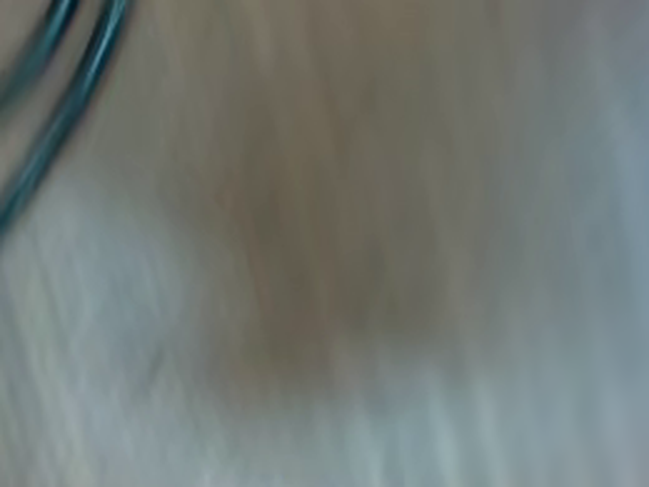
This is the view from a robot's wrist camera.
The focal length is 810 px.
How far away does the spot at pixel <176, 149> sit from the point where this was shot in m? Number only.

0.160

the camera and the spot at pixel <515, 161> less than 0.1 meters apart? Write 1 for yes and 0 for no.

0

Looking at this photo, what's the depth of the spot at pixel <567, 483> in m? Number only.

0.174

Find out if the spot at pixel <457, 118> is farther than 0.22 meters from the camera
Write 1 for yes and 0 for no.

0

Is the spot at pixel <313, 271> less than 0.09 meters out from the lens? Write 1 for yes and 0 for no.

0

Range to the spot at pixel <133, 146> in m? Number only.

0.160

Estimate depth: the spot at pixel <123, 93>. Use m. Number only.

0.159

